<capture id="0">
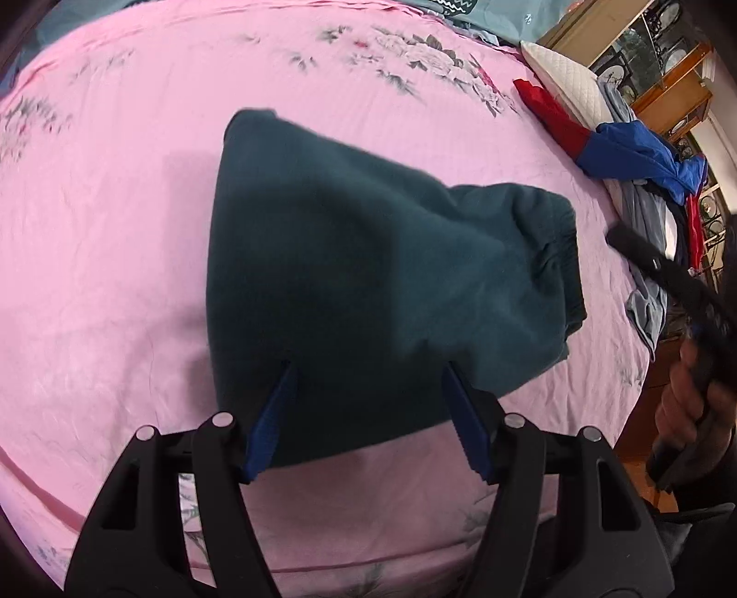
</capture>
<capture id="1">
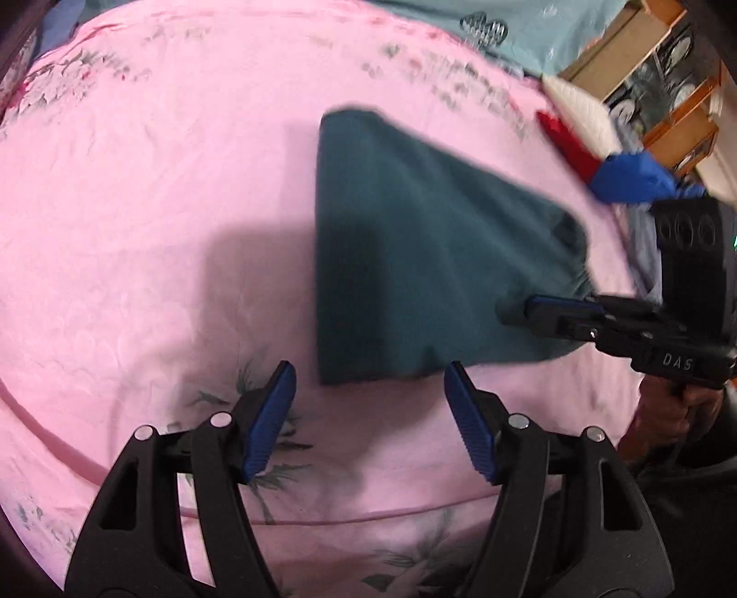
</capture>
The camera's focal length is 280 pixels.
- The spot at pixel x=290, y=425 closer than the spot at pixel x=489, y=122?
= yep
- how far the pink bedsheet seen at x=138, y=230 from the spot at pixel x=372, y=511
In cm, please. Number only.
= 21.0
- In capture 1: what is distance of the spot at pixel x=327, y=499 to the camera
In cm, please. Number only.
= 11.5
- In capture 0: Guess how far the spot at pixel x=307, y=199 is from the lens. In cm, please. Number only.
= 13.8
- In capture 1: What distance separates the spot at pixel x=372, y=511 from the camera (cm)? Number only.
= 11.9
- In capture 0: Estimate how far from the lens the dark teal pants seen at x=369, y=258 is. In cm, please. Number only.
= 14.7
